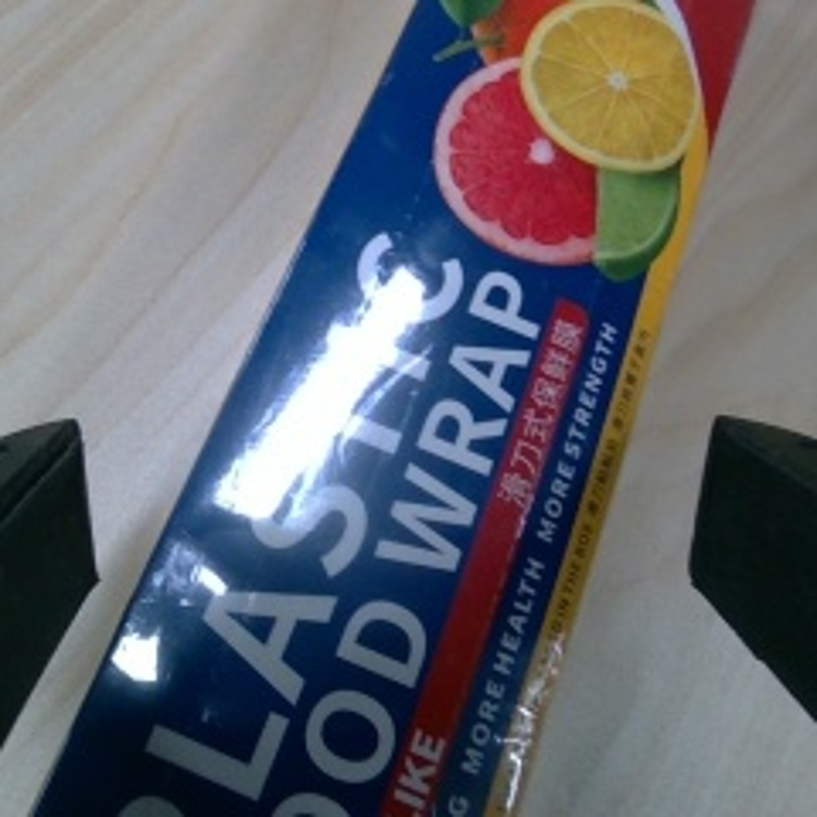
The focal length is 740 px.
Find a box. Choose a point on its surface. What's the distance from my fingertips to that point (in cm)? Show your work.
Where the fingertips would meet: pixel (383, 458), depth ≈ 11.4 cm
Box: pixel (338, 648), depth ≈ 8.4 cm
Ahead = object depth - fingertip depth = 8.4 - 11.4 = -3.0 cm
Right of the fingertips ≈ -0.8 cm
Down from the fingertips ≈ 2.0 cm
Distance = √(ahead² + right² + down²) = √((-3.0)² + (-0.8)² + 2.0²) = 3.7 cm
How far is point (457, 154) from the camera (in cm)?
10.2
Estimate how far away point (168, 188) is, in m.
0.151
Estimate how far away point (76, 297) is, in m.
0.143
